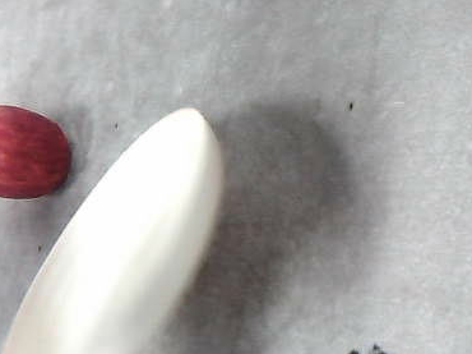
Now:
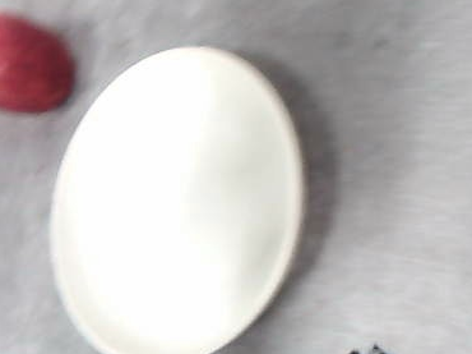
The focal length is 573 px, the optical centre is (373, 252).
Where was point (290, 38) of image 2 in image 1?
[267, 109]
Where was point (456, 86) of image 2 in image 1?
[419, 138]
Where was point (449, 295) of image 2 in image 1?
[429, 331]
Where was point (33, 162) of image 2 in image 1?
[34, 241]
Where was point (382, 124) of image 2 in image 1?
[355, 178]
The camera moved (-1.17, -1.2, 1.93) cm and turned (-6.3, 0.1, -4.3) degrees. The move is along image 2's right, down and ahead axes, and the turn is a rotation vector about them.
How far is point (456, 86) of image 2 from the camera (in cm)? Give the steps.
In image 1: (419, 138)
Lens distortion: small
With the camera's turn undone = (419, 138) rotated by (6.3, -0.1, 4.3) degrees = (430, 75)
Parallax in x = 430 − 456 = -26 px
Pixels from centre = 430 − 373 = 57 px
Depth = (focal length × move right − pixels from centre × move ahead) ÷ parallax = (573 × (-1.17) − 57 × 1.93) ÷ (-26) = (-670.41 − 110.01) ÷ (-26) = -780.42 ÷ (-26) = 30.0 cm
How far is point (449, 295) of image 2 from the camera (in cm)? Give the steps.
In image 1: (429, 331)
Lens distortion: small
With the camera's turn undone = (429, 331) rotated by (6.3, -0.1, 4.3) degrees = (424, 271)
Parallax in x = 424 − 449 = -25 px
Pixels from centre = 424 − 373 = 51 px
Depth = (focal length × move right − pixels from centre × move ahead) ÷ parallax = (573 × (-1.17) − 51 × 1.93) ÷ (-25) = (-670.41 − 98.43) ÷ (-25) = -768.84 ÷ (-25) = 30.8 cm
